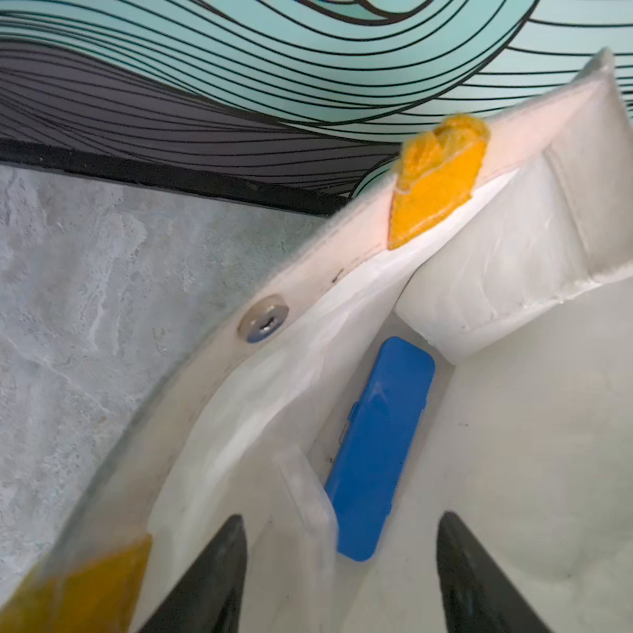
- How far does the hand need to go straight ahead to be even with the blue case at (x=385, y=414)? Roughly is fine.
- 16 centimeters
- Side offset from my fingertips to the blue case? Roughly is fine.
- right 4 centimeters
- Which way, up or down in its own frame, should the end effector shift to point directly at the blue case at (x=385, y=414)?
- down
